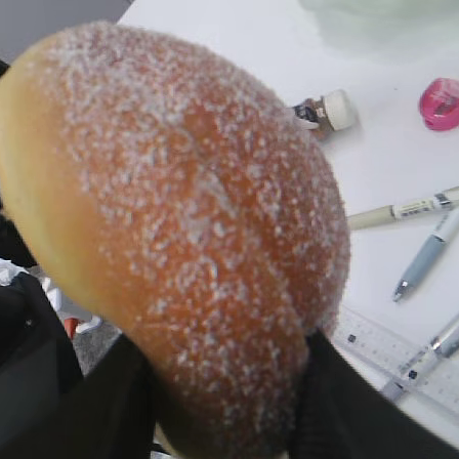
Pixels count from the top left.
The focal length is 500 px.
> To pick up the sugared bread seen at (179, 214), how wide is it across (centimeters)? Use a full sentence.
The sugared bread seen at (179, 214) is approximately 8.1 centimeters in width.
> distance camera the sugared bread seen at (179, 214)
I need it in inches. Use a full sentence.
Measured from the camera, the sugared bread seen at (179, 214) is 3.3 inches away.
